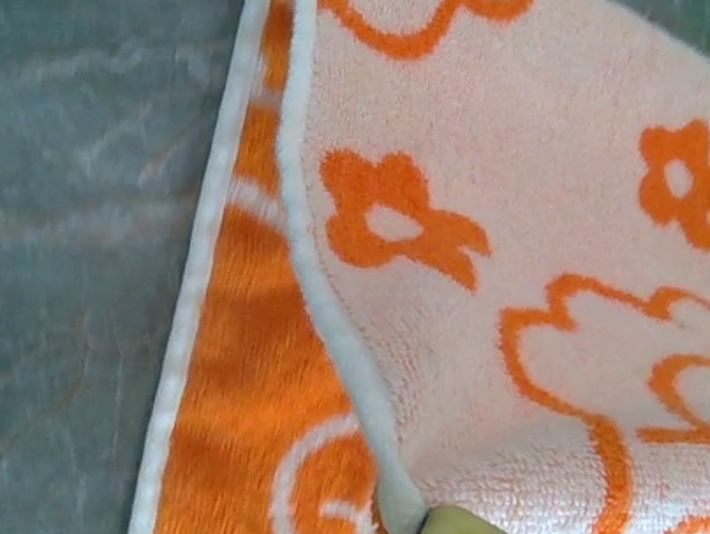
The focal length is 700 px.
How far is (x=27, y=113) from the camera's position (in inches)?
6.41

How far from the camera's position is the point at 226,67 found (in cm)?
18.4

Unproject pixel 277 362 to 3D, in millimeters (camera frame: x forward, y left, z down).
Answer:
(189, 21, 26)

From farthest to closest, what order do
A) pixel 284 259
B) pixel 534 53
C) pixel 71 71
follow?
pixel 534 53, pixel 284 259, pixel 71 71

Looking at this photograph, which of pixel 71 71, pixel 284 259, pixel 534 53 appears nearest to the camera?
pixel 71 71

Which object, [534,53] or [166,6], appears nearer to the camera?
[166,6]

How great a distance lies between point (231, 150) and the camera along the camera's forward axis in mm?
184

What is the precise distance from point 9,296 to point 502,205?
0.13m

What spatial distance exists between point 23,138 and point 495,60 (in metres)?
0.13

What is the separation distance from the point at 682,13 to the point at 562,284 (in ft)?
0.45

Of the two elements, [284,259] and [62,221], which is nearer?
[62,221]

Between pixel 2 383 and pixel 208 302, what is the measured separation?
1.99 inches

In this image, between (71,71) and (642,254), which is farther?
(642,254)

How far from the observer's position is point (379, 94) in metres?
0.18

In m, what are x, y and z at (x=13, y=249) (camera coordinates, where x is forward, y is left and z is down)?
(0.163, 0.078, -0.004)

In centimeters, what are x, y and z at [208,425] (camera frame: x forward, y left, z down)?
(18.3, 3.8, 4.2)

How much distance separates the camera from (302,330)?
0.19 metres

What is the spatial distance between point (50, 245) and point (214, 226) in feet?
0.13

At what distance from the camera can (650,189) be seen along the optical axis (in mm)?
235

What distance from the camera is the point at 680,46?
24.8 cm

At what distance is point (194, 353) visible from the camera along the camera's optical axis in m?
0.18

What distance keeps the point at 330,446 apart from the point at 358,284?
0.06 metres

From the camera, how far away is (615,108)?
228 millimetres
